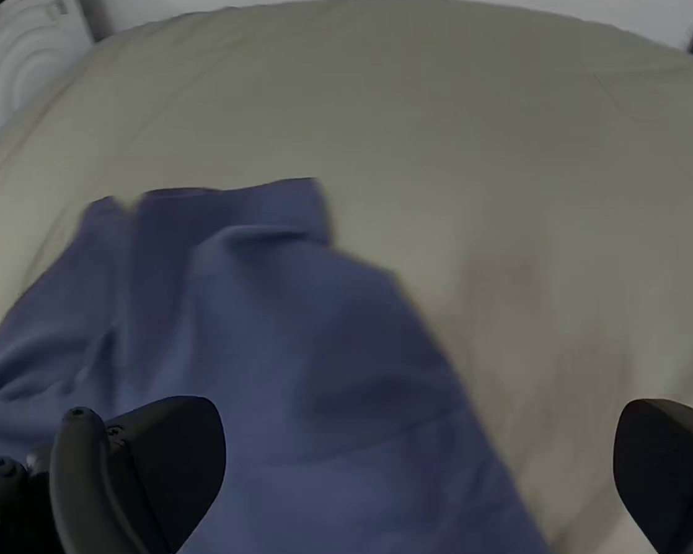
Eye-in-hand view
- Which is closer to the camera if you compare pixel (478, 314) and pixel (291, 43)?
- Pixel (478, 314)
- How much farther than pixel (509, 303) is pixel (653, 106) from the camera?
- 2.8 inches
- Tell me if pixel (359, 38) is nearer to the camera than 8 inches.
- No
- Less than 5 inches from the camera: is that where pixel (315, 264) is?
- No
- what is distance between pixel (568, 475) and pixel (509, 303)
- 3.7 inches
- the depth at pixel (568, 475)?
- 4.7 inches
